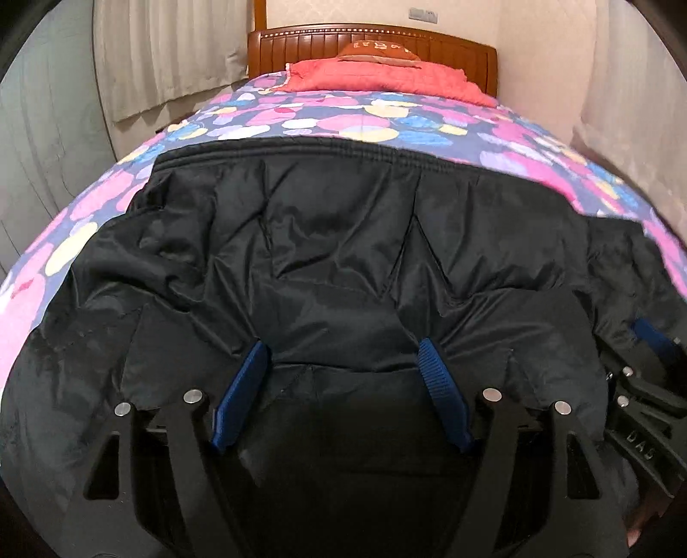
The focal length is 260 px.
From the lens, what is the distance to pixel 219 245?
12.2 centimetres

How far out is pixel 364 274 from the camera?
0.116m

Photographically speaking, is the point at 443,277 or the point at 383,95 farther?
the point at 383,95

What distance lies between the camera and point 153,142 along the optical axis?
0.479 m

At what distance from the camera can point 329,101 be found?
2.092 feet

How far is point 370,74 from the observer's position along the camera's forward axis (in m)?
0.837

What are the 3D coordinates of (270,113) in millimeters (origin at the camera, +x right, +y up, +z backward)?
(-182, 397, -534)

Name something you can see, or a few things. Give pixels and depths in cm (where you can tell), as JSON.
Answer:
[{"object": "bed cover", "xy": [387, 125], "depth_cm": 43.4}, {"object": "wooden headboard", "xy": [301, 43]}, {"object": "red pillow", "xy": [378, 77], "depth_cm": 83.5}, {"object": "black puffer jacket", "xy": [343, 236], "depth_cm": 12.4}]

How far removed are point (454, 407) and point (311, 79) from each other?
120.3 centimetres

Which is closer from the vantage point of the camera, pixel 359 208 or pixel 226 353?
pixel 226 353

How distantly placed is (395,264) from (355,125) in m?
0.414

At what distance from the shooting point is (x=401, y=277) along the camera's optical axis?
0.115 metres

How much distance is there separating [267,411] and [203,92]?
1901mm

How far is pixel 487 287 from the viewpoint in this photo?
0.115m

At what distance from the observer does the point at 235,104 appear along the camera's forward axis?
715mm

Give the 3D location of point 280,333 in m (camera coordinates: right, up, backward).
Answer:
(-0.027, -0.023, -0.106)

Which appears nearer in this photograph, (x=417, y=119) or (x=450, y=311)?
(x=450, y=311)

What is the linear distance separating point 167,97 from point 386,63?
53.31 inches
